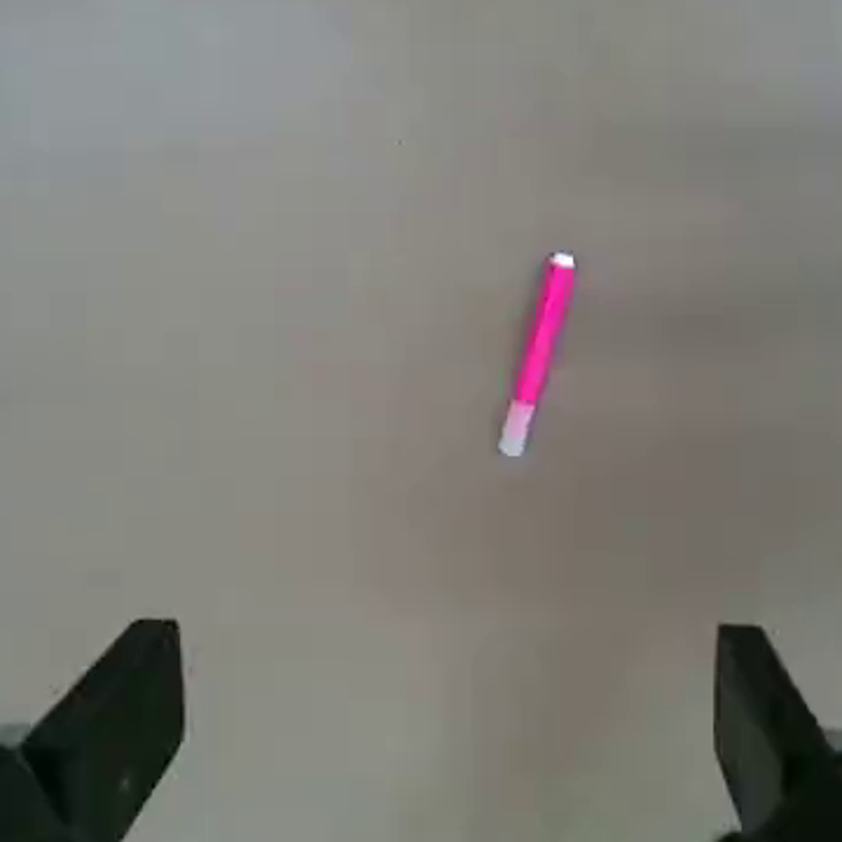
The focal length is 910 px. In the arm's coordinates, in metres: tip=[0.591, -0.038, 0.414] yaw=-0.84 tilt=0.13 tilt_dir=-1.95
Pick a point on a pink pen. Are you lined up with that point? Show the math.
Pink pen: at (534, 354)
Going straight down, the gripper lands at: (462, 265)
Offset right in the image ≈ 0.045 m
Offset up in the image ≈ -0.055 m
Image right, in the arm's axes = (cos(yaw), sin(yaw)) = (cos(-0.84), sin(-0.84)) = (0.667, -0.745)
Image up, in the arm's axes = (-sin(yaw), cos(yaw)) = (0.745, 0.667)
Move = offset right × image right + offset up × image up = 0.045 × (0.667, -0.745) + (-0.055) × (0.745, 0.667) = (-0.011, -0.070) m
Target = tip + move = (0.591, -0.038) + (-0.011, -0.070) = (0.580, -0.108) m
Length of the move = √((-0.011)² + (-0.070)²) = 0.071 m
Lined up (within 0.02 m)? 0.071 ≥ 0.02, so no
